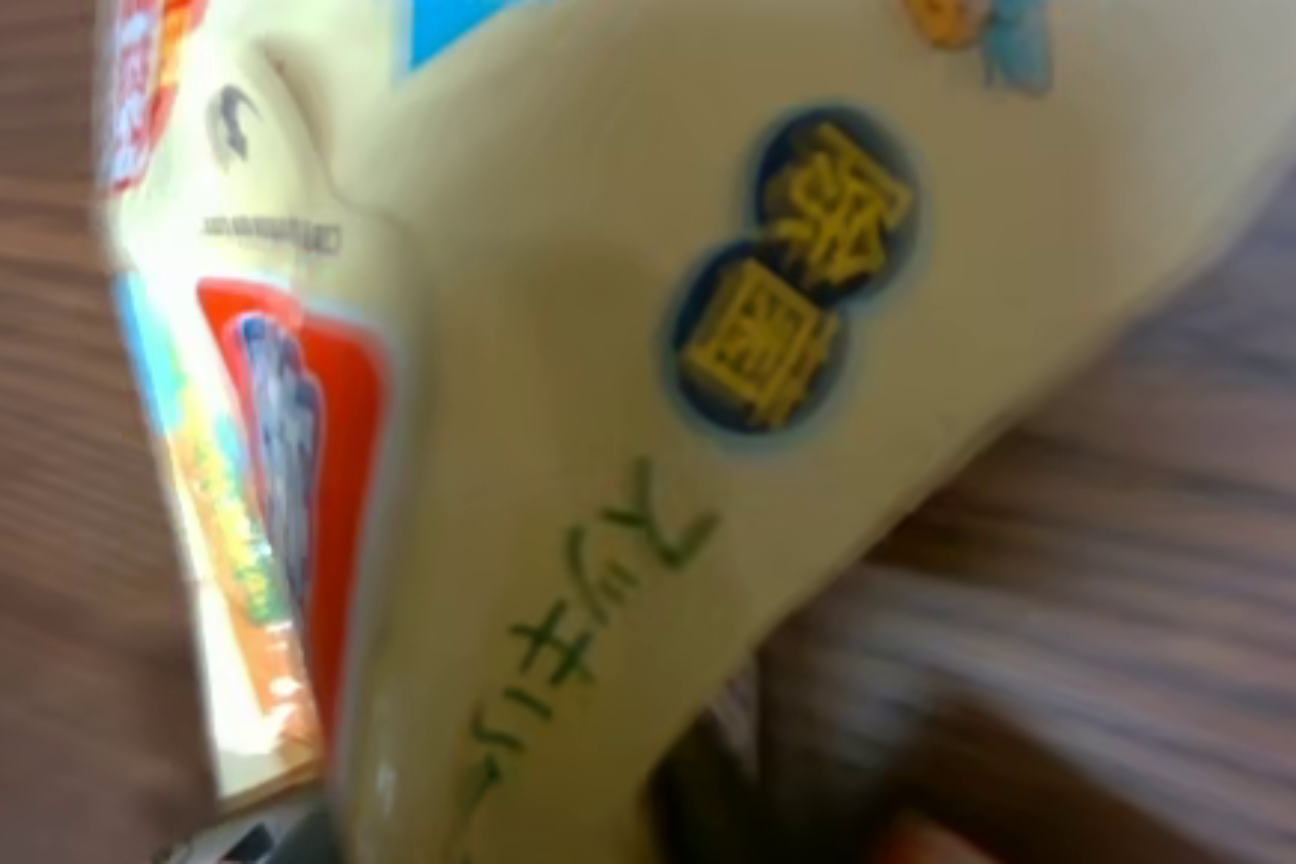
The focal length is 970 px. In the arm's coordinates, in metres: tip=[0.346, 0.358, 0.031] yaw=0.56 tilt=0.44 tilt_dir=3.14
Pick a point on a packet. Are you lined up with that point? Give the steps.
Packet: pixel (919, 132)
Spot straight below the gripper: (540, 753)
Error right in the picture ≈ 0.030 m
Error up in the picture ≈ 0.059 m
Picture right, in the arm's axes = (cos(yaw), sin(yaw)) = (cos(0.56), sin(0.56)) = (0.847, 0.531)
Picture up, in the arm's axes = (-sin(yaw), cos(yaw)) = (-0.531, 0.847)
Move = error right × picture right + error up × picture up = 0.030 × (0.847, 0.531) + 0.059 × (-0.531, 0.847) = (-0.006, 0.066) m
Goal = tip + move = (0.346, 0.358) + (-0.006, 0.066) = (0.340, 0.424) m
Length of the move = √((-0.006)² + 0.066²) = 0.066 m
Lined up (within 0.02 m)? 0.066 ≥ 0.02, so no
